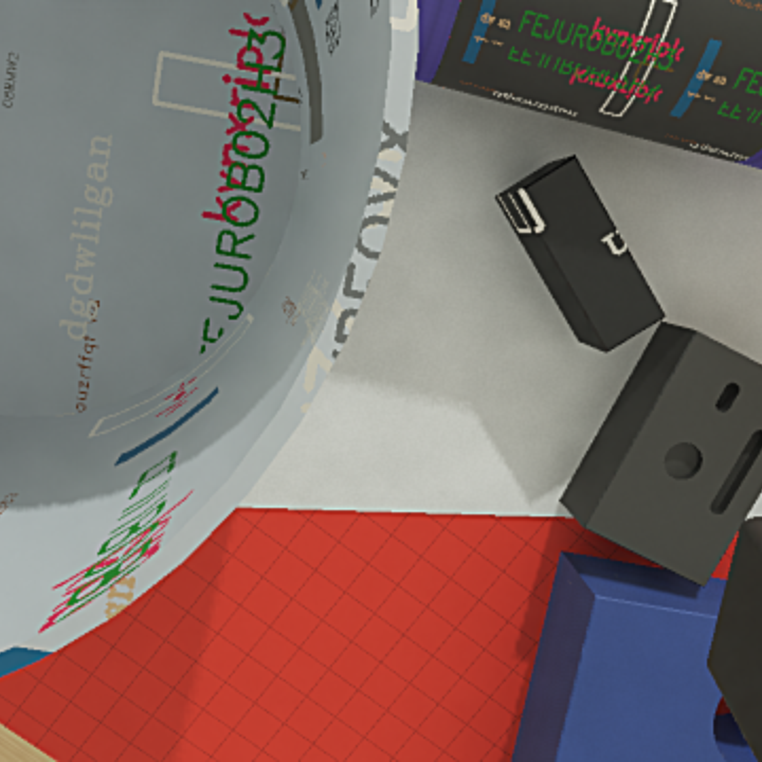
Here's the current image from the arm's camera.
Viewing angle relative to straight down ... 10°
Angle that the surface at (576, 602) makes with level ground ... 90°
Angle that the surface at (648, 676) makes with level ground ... 0°
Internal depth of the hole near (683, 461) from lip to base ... 0.3 cm
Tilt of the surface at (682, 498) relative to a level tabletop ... 0°
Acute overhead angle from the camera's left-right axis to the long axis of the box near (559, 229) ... 59°
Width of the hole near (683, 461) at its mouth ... 1.2 cm
